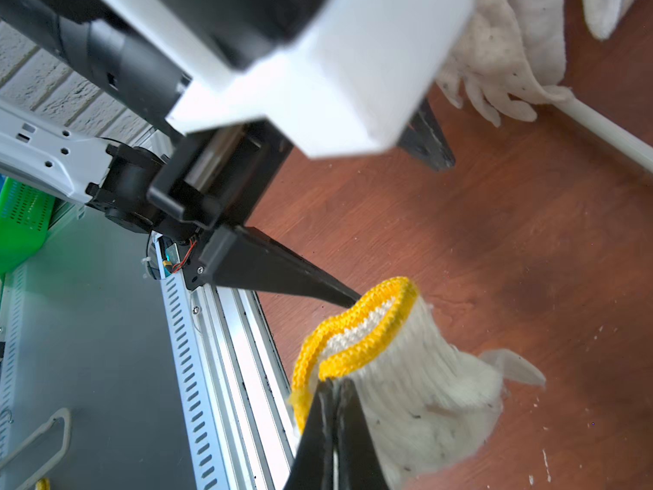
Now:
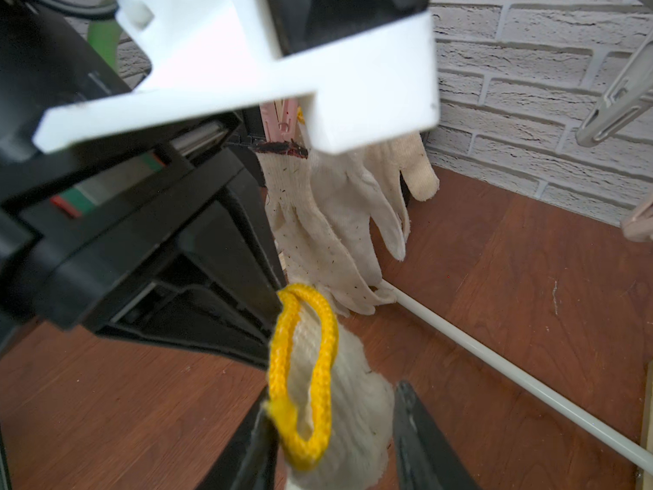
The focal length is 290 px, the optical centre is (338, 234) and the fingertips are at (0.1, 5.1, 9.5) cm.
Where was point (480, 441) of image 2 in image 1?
[634, 274]
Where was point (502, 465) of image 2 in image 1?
out of view
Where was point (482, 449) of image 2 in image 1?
[633, 281]
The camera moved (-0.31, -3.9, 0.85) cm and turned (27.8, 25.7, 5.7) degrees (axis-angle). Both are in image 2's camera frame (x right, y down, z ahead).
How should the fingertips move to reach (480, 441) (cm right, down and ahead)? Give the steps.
Match in image 1: (634, 274)
Lens distortion: small, but non-square pixels can throw off triangulation
Estimated depth ≈ 27.0 cm
Right of the camera ≈ 13.3 cm
Down from the camera ≈ 18.1 cm
Offset = (right, down, depth) − fingertips = (13.3, 18.1, 27.0) − (0.1, 5.1, 9.5) = (13.2, 13.0, 17.5) cm
Between the fingers? no
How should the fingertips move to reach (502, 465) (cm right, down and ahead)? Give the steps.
Match in image 1: out of view, so can't triangulate
Estimated depth ≈ 25.7 cm
Right of the camera ≈ 14.6 cm
Down from the camera ≈ 19.1 cm
Offset = (right, down, depth) − fingertips = (14.6, 19.1, 25.7) − (0.1, 5.1, 9.5) = (14.5, 14.0, 16.2) cm
Between the fingers? no
